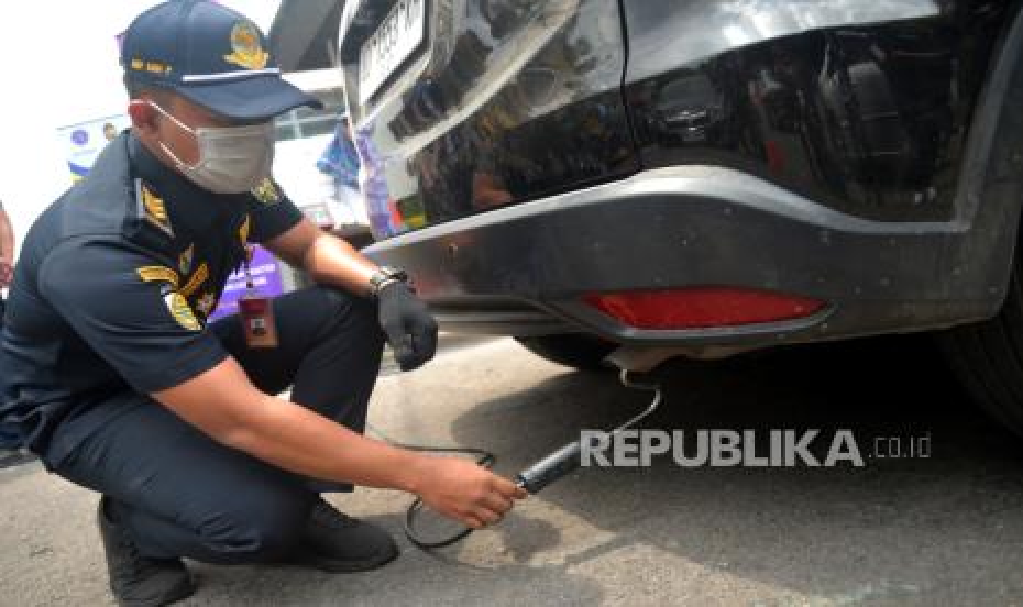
Check the length of the name tag on uniform.
0.13 m
What's the spatial distance between the black glove at (408, 326) and the black shoe at (344, 542)?
0.29 m
